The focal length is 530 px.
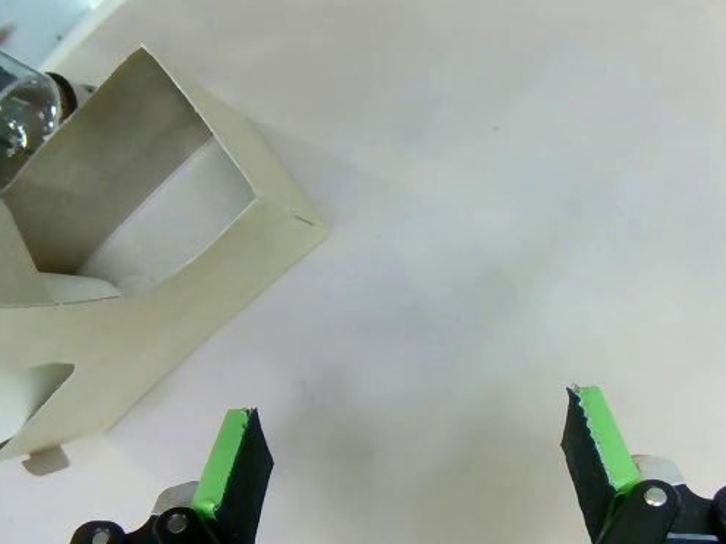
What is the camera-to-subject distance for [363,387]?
24.7 cm

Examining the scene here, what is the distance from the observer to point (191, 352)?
266mm

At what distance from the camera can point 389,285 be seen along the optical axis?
248 millimetres

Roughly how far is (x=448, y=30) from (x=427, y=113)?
4.8 centimetres

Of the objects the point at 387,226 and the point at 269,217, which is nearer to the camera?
the point at 269,217

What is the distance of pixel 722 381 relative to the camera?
0.687 feet

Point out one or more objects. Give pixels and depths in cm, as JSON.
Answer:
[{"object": "carrier", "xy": [113, 280], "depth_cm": 28.1}]

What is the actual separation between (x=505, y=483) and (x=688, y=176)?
0.172m

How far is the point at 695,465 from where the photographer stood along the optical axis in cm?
20.9

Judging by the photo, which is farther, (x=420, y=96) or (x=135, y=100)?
(x=420, y=96)

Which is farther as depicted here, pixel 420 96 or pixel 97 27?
pixel 97 27

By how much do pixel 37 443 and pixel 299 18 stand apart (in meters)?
0.257

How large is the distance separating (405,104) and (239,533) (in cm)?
20.6

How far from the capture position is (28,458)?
218mm

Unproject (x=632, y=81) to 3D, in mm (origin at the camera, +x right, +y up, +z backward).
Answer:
(132, 95, -228)

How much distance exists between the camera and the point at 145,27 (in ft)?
0.958

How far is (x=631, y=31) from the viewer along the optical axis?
22.9cm

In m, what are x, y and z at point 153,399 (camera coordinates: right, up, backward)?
(-0.116, -0.069, -0.271)
